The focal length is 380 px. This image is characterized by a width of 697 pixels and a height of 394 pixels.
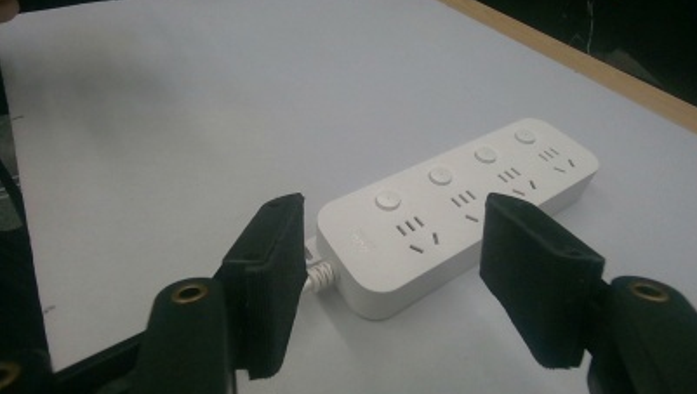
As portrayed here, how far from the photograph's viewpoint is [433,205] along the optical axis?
0.224m

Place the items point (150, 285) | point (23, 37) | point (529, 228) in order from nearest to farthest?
1. point (529, 228)
2. point (150, 285)
3. point (23, 37)

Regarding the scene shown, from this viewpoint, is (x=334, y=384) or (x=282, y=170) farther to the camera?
(x=282, y=170)

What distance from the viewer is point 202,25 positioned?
432mm

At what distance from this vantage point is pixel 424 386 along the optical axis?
0.610 feet

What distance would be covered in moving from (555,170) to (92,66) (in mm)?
411

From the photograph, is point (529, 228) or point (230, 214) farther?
point (230, 214)

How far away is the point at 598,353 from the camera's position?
68 mm

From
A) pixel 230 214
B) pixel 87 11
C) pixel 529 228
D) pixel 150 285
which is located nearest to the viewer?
pixel 529 228

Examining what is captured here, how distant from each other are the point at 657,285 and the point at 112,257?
251mm

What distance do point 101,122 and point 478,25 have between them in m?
0.434

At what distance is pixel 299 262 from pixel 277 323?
0.024 m

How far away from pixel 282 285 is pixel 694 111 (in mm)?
484

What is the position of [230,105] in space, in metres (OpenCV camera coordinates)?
(-0.104, -0.081, 0.333)

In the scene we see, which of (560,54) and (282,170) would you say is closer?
(282,170)

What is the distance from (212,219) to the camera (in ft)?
0.812

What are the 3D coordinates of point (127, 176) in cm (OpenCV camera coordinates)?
(-15.7, -1.5, 26.9)

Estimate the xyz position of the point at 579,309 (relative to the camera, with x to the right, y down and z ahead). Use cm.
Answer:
(4.4, 2.2, 7.1)

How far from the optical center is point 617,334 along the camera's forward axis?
0.060 meters

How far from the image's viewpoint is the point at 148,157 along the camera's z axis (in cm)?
28.3

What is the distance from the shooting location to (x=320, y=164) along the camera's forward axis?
11.36 inches

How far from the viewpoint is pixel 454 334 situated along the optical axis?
204 millimetres

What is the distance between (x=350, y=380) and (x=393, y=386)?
2.2 centimetres
